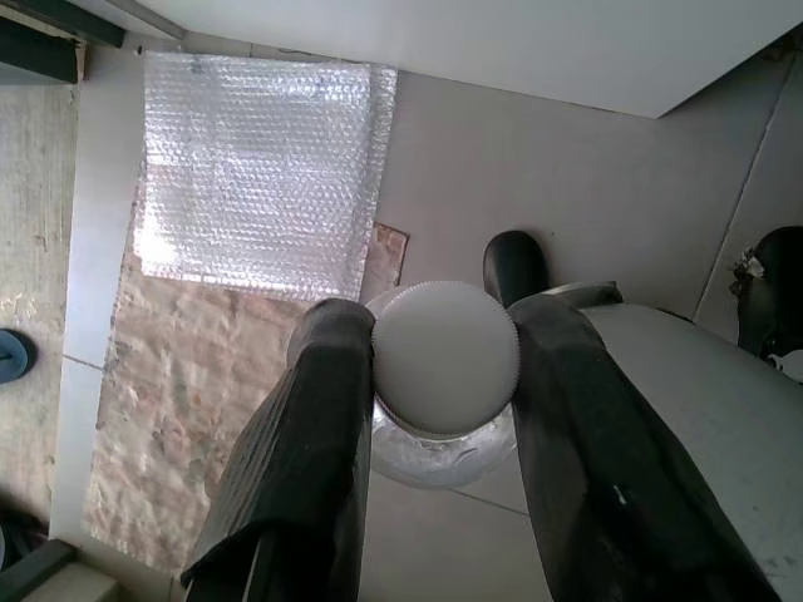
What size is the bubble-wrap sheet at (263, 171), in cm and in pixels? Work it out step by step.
Physical size: about 28.8 cm
Edges: (256, 290), (271, 60)
Size in pixels = sqrt((271 - 256)^2 + (290 - 60)^2) = 230 px
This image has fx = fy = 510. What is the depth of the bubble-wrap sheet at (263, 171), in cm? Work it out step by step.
Distance = focal length * physical size / size in pixels = 510 * 28.8 / 230 = 63.9 cm
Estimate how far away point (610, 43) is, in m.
0.361
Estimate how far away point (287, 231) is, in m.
0.651
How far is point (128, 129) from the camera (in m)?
0.681
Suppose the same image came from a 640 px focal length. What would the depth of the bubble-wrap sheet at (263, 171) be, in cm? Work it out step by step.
Distance = focal length * physical size / size in pixels = 640 * 28.8 / 230 = 80.1 cm
